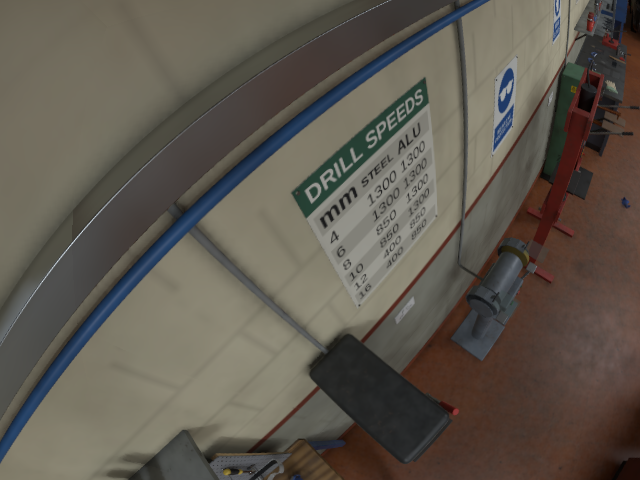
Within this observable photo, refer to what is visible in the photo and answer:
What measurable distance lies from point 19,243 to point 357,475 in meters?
2.597

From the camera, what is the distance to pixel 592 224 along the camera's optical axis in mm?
2405

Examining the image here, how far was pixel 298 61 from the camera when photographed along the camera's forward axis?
395 mm

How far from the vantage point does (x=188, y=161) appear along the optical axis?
14.37 inches

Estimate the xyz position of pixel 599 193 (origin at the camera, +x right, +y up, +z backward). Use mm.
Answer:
(3142, 523, -2535)

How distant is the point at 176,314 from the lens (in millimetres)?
575

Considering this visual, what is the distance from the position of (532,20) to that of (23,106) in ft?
6.542

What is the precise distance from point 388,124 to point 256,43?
1.355ft

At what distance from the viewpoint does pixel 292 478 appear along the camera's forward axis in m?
1.301

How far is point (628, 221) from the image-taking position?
7.320 feet

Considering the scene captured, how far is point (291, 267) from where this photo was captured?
0.751m

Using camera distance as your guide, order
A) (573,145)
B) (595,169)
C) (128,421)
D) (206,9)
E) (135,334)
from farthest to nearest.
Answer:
(595,169) > (573,145) > (128,421) > (135,334) > (206,9)

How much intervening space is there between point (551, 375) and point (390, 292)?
191.0cm

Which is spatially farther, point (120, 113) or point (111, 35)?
point (120, 113)

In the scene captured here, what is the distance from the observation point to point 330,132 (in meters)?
0.626

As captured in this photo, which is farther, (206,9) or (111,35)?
(206,9)

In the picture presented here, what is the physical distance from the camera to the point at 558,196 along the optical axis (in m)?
1.676

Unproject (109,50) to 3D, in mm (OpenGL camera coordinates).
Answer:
(-270, 243, -289)

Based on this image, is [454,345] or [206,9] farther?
[454,345]

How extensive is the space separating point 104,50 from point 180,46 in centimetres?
10.9

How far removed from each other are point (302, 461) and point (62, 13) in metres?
1.954

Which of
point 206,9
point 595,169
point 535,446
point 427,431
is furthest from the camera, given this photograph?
point 595,169

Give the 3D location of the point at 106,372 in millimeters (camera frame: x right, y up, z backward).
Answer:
(-438, -272, -504)
